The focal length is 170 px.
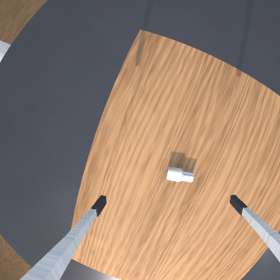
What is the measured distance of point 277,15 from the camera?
0.531 ft

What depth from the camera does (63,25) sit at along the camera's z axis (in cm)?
21.2

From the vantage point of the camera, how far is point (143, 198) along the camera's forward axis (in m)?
0.219

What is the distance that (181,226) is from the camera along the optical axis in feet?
0.709

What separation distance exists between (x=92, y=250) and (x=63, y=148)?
6.88 inches

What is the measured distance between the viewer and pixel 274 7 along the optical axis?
0.161 metres

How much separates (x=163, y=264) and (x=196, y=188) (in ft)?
0.478

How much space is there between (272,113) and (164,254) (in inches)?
10.40

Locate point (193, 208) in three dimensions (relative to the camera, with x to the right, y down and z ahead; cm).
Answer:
(7.1, 9.2, 21.1)

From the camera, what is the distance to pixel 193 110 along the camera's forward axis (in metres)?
0.200

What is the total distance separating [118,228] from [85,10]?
33.2 centimetres

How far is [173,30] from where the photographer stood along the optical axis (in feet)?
0.631

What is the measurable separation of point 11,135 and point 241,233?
1.339ft

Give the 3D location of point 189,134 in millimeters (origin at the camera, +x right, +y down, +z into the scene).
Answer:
(60, -7, 203)

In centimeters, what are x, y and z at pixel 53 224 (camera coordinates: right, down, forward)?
(-15.4, 14.0, 24.8)

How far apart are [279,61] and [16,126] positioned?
418mm

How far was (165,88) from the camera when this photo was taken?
0.202 m

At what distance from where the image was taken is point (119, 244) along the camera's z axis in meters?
0.233
